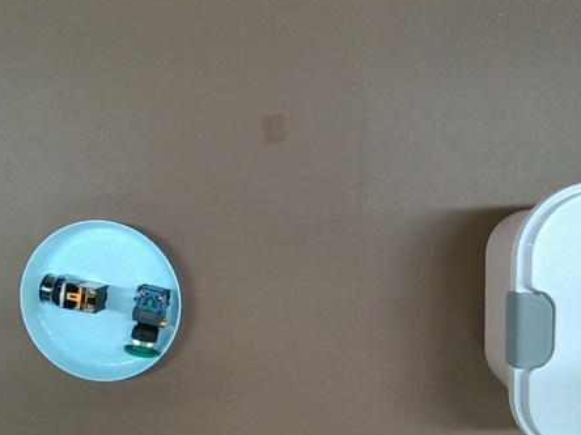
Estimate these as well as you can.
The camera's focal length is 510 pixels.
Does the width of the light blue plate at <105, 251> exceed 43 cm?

No

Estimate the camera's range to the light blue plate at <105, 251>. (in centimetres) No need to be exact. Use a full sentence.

The estimated depth of the light blue plate at <105, 251> from the camera is 58 cm.

